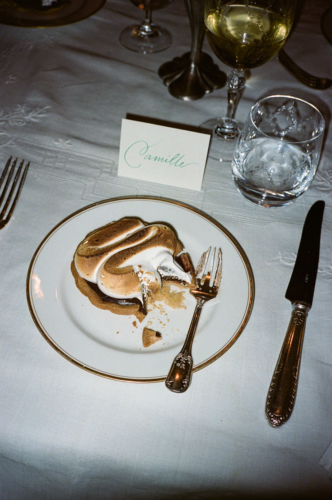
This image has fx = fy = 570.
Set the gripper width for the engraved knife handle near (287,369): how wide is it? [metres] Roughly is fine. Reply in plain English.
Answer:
Best guess: 0.02 m.
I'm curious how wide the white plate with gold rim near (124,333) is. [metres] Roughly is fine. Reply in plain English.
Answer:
Around 0.21 m, I'd say.
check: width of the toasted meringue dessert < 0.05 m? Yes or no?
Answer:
no
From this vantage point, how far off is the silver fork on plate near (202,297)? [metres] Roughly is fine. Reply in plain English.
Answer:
Roughly 0.53 m from the viewpoint.
